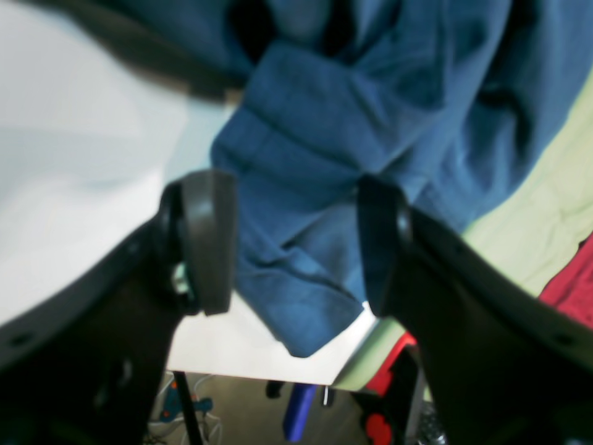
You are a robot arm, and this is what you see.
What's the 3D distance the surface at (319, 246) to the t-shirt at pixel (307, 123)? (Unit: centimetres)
5.3 cm
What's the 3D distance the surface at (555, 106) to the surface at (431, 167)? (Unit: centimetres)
9.1 cm
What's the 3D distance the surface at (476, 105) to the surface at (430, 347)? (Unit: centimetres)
14.9 cm
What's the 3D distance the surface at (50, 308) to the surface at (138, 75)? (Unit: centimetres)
9.0 cm
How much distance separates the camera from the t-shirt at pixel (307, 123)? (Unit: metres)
0.122 m
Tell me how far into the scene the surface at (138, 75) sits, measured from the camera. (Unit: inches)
4.7 in
